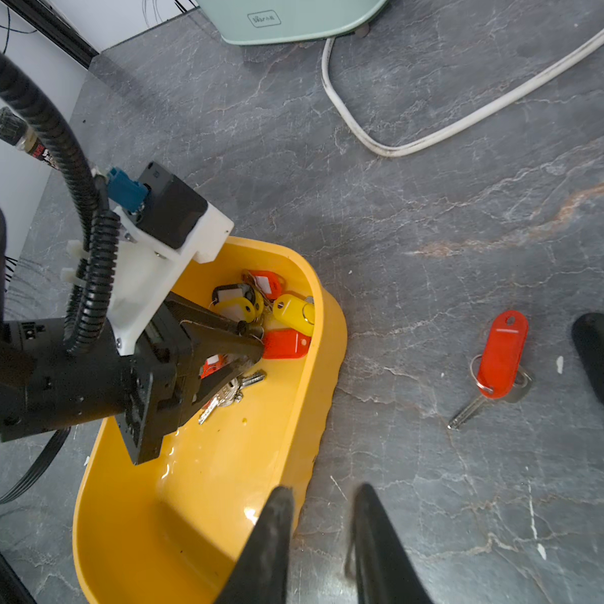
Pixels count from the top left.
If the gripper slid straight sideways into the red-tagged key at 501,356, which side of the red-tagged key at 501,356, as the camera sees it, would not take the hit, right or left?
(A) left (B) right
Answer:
(B)
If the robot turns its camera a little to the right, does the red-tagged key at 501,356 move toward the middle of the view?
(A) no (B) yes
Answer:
(B)
